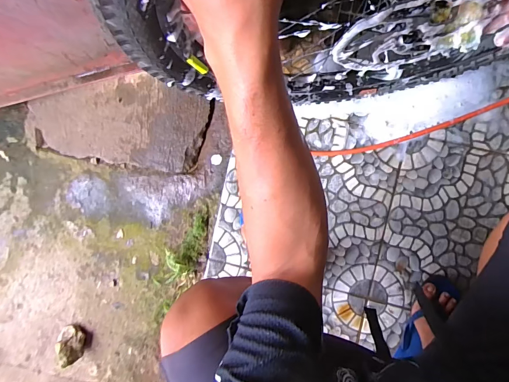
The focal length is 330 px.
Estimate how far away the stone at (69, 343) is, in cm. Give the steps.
Edges: (70, 324), (70, 365)
Actual size ≈ 10.7 cm
Apparent size = 365 - 324 = 41 px
Distance = focal length * actual size / apparent size = 330 * 10.7 / 41 = 86.1 cm
